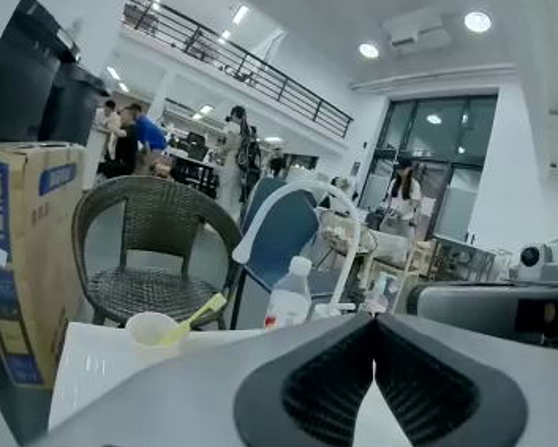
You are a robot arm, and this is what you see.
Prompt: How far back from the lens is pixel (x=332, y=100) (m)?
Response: 6.339 m

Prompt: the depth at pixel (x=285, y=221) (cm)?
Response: 124.7 cm

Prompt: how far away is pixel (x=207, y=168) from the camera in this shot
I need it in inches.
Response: 145.4 in

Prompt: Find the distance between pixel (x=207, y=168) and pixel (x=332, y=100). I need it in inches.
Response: 180.3 in

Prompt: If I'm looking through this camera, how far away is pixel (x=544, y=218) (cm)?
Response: 225.1 cm

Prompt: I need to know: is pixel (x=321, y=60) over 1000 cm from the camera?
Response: No

